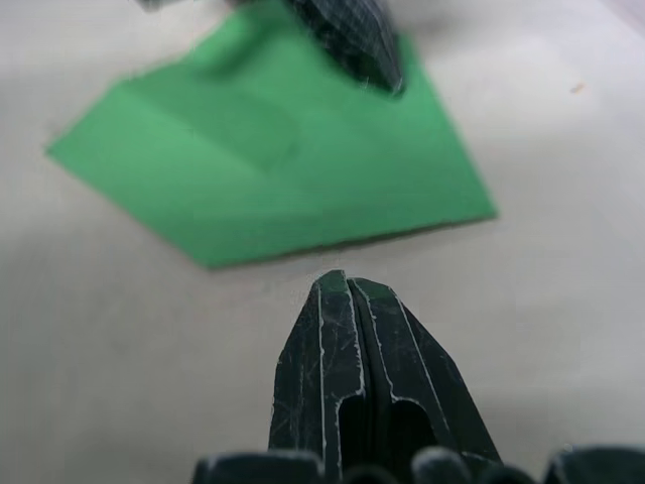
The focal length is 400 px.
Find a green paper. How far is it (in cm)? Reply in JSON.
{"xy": [245, 150], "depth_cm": 15.3}
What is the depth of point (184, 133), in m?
0.156
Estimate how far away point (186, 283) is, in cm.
12.8
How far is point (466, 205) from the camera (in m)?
0.144
